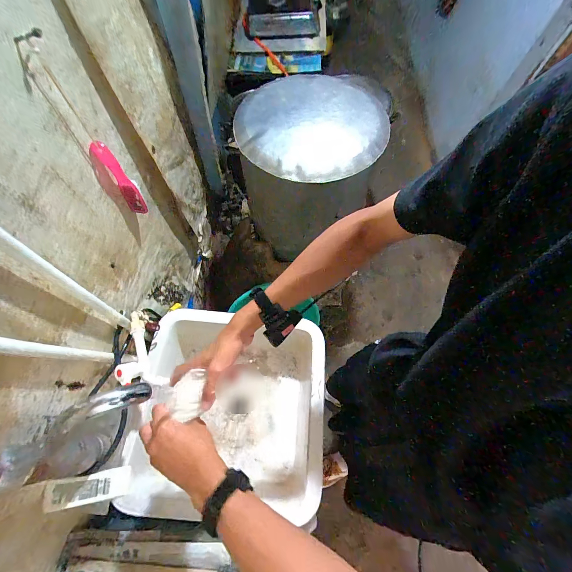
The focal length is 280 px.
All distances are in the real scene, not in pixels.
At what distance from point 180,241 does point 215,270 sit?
0.317m

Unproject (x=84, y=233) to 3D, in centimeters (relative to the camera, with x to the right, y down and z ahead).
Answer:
(-37.6, -9.7, 52.0)

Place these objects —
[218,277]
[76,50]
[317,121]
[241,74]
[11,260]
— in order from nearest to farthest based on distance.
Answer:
[11,260], [76,50], [317,121], [218,277], [241,74]

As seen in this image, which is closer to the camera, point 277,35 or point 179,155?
point 179,155

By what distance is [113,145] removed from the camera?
1.964ft

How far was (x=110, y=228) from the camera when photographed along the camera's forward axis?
1.994 ft

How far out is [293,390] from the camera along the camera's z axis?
2.738 ft

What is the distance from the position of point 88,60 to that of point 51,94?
0.133 meters

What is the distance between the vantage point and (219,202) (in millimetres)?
1426

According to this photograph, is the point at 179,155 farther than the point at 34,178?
Yes

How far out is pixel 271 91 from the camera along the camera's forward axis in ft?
2.687

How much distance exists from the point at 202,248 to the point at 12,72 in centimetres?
82.4

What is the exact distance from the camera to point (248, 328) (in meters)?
0.432

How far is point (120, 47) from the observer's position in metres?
0.557

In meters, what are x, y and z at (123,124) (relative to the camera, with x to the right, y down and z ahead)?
(-0.353, -0.350, 0.608)

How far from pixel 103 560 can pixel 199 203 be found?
0.987 metres

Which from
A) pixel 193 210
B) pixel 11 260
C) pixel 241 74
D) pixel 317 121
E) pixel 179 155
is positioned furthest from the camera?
pixel 241 74

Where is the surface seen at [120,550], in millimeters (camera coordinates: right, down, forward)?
(-306, 488, 516)

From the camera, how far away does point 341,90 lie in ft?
2.644

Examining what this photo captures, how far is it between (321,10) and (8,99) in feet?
5.282

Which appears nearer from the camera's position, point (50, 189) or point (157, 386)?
point (50, 189)

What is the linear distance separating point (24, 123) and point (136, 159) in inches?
11.66

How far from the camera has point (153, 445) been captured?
0.384 m
